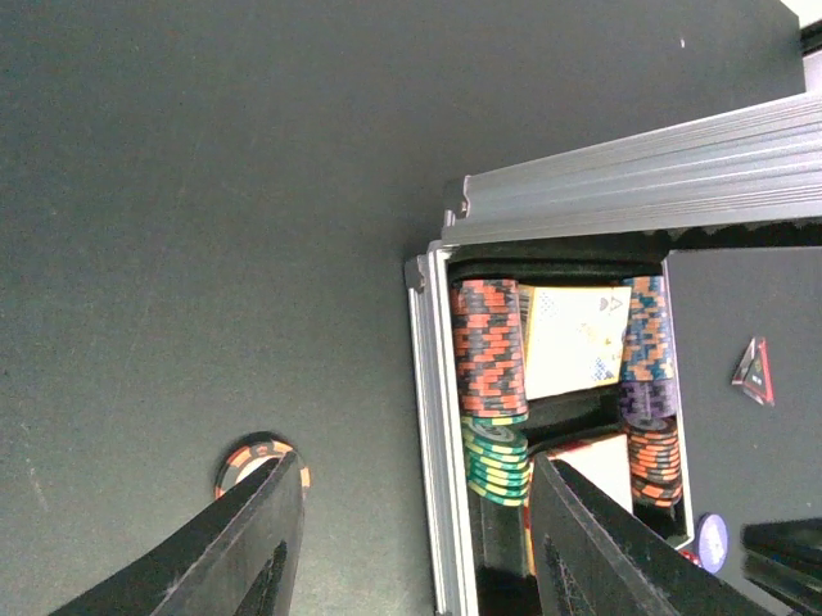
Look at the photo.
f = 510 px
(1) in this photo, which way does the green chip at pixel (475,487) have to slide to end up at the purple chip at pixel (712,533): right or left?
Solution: Right.
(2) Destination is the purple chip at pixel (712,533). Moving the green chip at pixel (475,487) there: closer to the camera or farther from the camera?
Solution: Farther.
